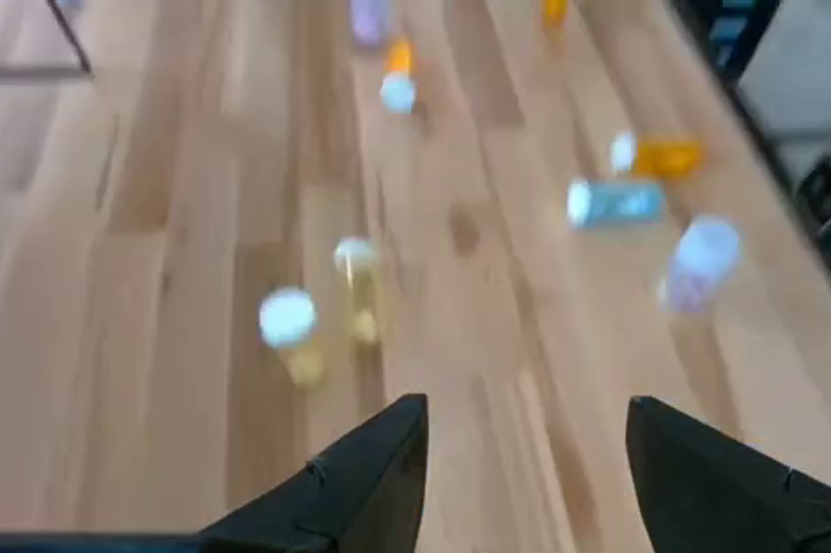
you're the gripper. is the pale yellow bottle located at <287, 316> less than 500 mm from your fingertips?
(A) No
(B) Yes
B
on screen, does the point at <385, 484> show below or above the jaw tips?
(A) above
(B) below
B
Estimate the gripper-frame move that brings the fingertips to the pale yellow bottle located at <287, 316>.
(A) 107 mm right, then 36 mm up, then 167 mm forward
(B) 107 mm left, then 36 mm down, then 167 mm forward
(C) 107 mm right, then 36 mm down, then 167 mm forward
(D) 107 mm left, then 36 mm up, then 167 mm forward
B
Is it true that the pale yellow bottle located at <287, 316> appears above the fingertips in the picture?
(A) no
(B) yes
B
